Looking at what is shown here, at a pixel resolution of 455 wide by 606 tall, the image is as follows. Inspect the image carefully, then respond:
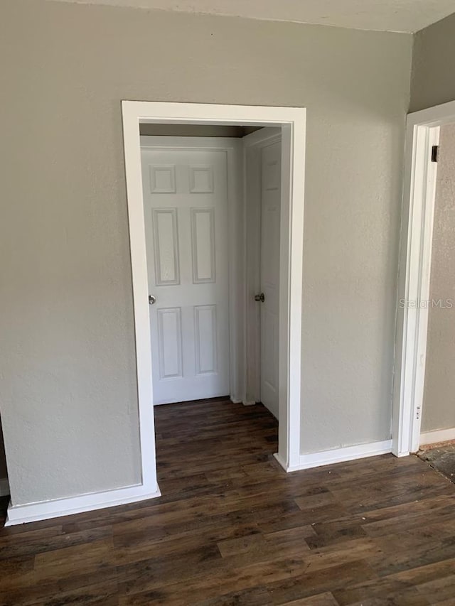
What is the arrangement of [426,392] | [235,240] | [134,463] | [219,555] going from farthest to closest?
[235,240], [426,392], [134,463], [219,555]

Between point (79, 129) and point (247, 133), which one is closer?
point (79, 129)

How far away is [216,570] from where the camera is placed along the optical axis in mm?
2039

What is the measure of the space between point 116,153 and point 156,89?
0.35m

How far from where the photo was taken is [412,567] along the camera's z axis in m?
2.03

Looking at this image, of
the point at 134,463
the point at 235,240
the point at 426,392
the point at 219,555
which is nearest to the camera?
the point at 219,555

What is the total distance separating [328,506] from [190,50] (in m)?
2.37

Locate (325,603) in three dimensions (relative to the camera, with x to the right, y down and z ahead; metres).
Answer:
(0.39, 1.19, 1.86)

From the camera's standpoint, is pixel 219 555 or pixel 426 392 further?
pixel 426 392

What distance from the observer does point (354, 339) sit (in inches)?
109

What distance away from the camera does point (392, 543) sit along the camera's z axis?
2.19 meters

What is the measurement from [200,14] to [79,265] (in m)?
1.30

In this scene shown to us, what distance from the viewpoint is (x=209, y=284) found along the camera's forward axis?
3.65 metres

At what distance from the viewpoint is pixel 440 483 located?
264 centimetres

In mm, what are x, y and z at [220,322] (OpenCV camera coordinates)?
(-59, 158, 3736)

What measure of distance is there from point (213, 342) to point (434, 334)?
1629 mm

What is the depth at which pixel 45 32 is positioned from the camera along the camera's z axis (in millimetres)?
2033

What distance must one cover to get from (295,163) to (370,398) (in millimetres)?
1475

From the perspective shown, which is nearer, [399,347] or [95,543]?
[95,543]

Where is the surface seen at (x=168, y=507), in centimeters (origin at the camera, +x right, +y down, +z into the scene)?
(-31, 108, 247)

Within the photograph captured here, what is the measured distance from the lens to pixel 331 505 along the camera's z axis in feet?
8.09

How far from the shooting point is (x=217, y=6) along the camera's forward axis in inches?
83.4

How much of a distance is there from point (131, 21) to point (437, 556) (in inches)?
109
